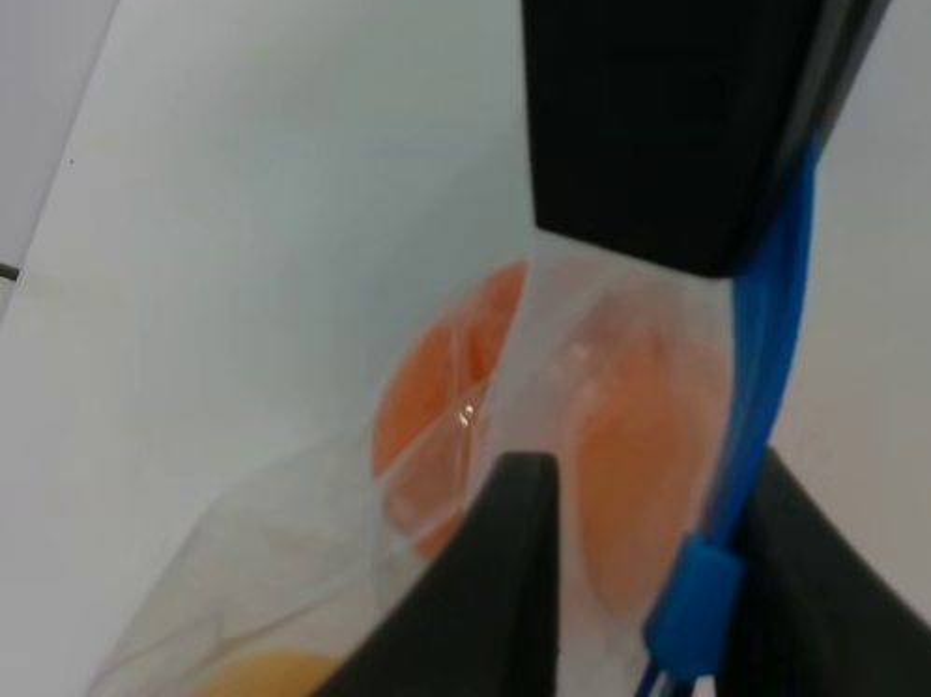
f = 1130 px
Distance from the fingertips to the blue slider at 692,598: 0.7 inches.
